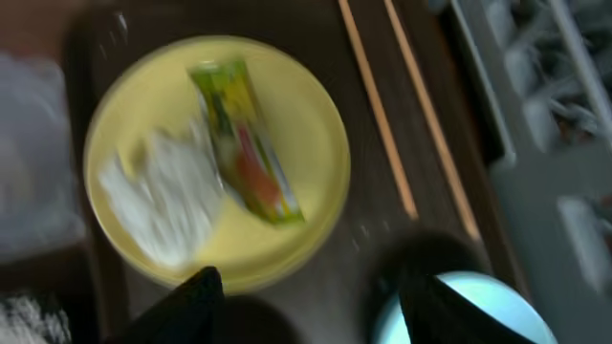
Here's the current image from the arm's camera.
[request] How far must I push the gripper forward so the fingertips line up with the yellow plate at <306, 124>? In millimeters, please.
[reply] 168 millimeters
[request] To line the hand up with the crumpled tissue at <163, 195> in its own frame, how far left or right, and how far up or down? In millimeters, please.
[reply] left: 94 millimeters, down: 31 millimeters
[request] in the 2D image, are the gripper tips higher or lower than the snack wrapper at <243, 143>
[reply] lower
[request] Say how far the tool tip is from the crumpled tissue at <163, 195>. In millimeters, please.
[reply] 145 millimeters
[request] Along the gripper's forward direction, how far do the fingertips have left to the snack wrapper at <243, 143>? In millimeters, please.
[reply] 143 millimeters
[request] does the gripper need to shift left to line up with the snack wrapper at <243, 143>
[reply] yes
